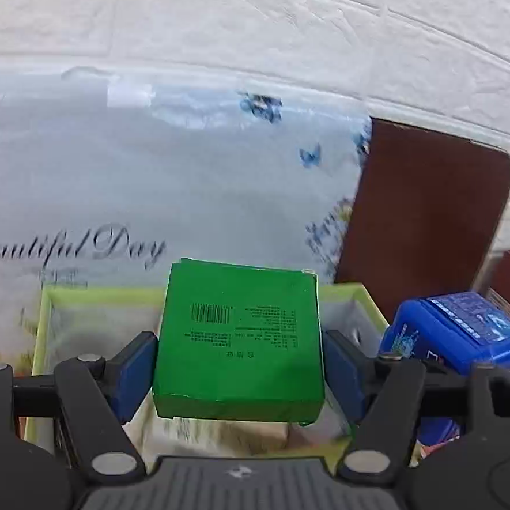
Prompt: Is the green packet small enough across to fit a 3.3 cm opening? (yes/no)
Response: no

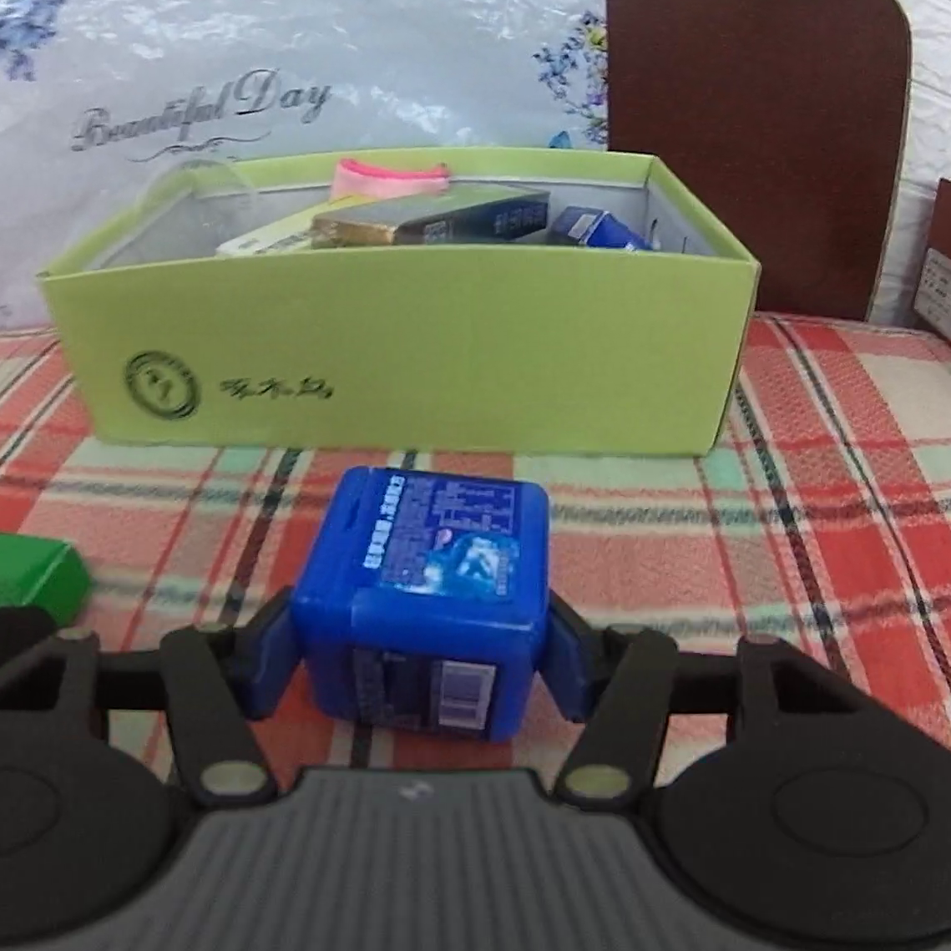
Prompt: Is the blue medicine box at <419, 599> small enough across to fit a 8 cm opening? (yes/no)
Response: yes

